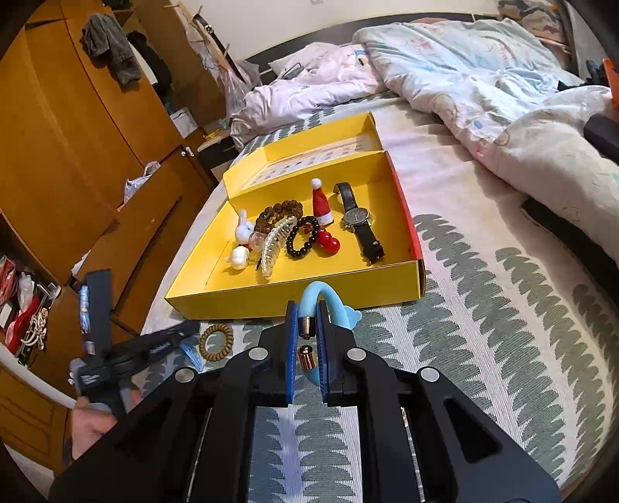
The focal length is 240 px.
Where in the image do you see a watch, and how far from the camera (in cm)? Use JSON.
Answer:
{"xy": [357, 218], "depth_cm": 31.5}

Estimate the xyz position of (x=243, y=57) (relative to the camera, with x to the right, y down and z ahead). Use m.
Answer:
(-0.452, -1.390, 1.296)

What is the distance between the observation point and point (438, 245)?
0.245 m

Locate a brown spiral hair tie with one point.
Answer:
[216, 343]

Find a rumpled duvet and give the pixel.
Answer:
[484, 89]

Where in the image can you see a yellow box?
[294,292]

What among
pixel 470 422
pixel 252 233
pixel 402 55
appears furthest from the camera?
pixel 402 55

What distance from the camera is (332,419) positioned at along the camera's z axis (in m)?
0.173

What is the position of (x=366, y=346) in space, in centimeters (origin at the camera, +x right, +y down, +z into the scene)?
(5.7, 9.1, 20.5)

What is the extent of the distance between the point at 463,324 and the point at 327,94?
91.1 centimetres

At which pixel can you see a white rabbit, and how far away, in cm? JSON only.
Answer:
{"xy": [242, 232], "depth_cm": 35.7}

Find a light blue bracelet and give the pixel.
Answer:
[329, 300]

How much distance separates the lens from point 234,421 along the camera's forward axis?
0.151 ft

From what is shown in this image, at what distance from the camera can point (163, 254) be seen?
106.8 centimetres

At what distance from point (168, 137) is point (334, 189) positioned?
1.473 meters

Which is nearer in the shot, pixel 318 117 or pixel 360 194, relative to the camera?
pixel 360 194

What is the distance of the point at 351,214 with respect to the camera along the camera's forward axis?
0.326 meters

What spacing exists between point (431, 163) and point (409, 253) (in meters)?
0.224

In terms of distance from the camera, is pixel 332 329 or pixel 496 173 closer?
pixel 332 329

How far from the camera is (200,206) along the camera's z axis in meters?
1.612

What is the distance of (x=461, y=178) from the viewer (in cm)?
30.7

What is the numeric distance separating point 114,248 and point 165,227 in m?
0.363

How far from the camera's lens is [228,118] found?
1257mm
